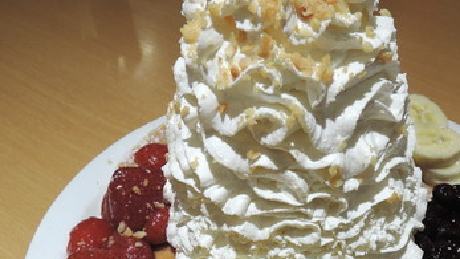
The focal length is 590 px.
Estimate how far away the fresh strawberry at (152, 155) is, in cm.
29.8
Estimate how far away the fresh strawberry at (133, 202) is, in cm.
27.1
